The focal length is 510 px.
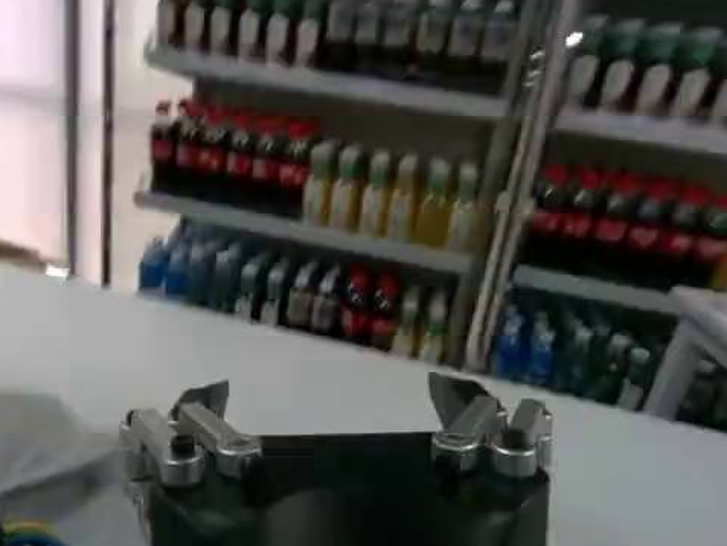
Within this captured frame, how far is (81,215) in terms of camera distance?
203.4 centimetres

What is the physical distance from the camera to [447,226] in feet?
3.562

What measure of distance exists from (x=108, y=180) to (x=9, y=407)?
6.378ft

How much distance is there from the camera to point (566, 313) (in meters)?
1.160

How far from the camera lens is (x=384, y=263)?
1.227m

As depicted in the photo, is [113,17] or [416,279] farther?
[113,17]

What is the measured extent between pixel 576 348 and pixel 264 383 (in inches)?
35.83

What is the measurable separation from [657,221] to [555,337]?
30.4 cm

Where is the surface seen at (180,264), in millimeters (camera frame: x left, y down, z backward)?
(431, -20, -1155)

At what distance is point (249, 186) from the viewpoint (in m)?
1.149

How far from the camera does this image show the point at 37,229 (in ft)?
7.140

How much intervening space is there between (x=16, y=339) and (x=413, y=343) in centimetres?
88.1

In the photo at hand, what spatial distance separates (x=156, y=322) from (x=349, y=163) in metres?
0.772

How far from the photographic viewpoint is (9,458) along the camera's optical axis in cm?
24.7

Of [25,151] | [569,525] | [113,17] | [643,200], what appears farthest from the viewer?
[25,151]

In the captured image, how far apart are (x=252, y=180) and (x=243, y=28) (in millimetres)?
331

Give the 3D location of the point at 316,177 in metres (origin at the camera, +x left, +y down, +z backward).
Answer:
(0.105, -0.208, -1.107)

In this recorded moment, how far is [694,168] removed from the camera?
3.638 feet

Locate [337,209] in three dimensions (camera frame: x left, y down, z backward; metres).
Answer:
(0.058, -0.136, -1.095)

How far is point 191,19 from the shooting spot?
110.7 cm

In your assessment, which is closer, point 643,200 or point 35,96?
point 643,200

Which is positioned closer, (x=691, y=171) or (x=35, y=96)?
(x=691, y=171)

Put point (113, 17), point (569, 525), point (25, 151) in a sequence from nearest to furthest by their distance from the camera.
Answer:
point (569, 525), point (113, 17), point (25, 151)
